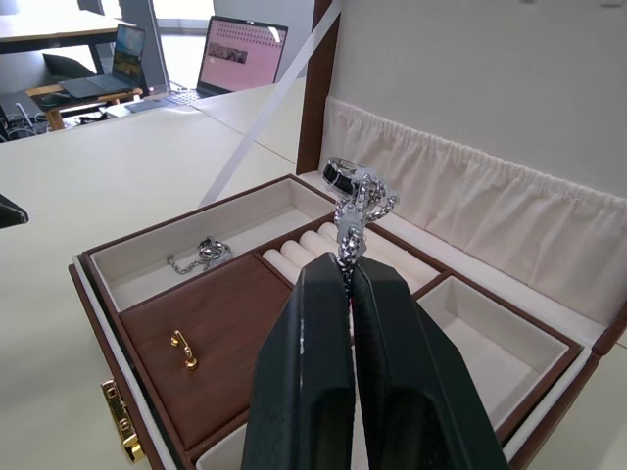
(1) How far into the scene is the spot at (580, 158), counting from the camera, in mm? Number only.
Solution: 171
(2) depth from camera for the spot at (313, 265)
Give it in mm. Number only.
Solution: 89
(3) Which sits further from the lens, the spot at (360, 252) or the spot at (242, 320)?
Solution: spot at (242, 320)
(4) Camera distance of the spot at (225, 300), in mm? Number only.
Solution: 181
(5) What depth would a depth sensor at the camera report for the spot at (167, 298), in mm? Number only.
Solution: 184
